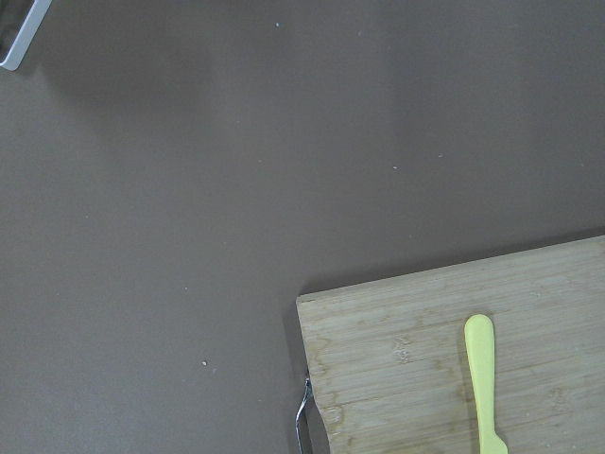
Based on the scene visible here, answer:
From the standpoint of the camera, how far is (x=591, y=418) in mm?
353

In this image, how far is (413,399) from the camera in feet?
1.112

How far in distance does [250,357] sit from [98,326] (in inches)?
4.61

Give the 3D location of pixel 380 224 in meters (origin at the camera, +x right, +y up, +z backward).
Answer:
(0.060, 0.004, -0.339)

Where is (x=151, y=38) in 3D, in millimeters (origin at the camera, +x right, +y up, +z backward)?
(-109, 138, -318)

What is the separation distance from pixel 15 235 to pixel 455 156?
1.100 ft

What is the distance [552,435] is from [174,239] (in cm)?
33.7

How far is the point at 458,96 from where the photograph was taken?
334 mm

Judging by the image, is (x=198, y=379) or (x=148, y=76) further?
(x=198, y=379)

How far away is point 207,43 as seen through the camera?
1.050 ft

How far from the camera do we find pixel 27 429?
13.29 inches

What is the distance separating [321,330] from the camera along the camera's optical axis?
330 mm

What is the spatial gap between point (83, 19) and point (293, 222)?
0.210m

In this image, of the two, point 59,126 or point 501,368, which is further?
point 501,368

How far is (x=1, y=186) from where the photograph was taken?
0.321 m

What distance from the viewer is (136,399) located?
1.117ft

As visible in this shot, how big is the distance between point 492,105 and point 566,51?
0.234ft

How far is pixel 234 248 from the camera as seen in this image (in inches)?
13.18

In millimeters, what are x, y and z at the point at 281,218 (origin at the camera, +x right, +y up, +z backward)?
(-17, 9, -335)

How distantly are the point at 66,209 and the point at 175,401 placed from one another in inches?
6.60
